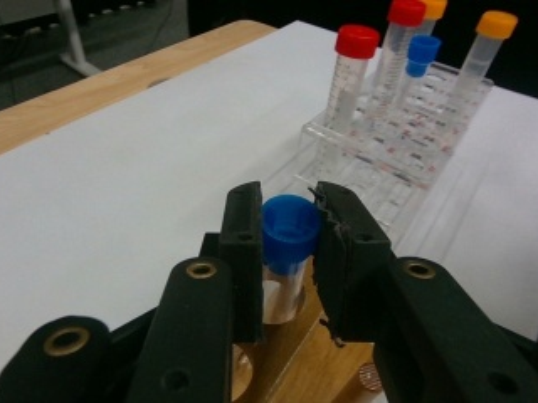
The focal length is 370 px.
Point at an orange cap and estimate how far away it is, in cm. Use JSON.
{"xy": [495, 27], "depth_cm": 23.9}
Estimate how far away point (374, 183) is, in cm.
22.1
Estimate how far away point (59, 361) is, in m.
0.052
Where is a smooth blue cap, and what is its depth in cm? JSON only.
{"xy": [426, 44], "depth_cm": 20.7}
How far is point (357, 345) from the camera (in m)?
0.183
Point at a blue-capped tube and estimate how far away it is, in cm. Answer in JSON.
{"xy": [290, 214], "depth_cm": 9.2}
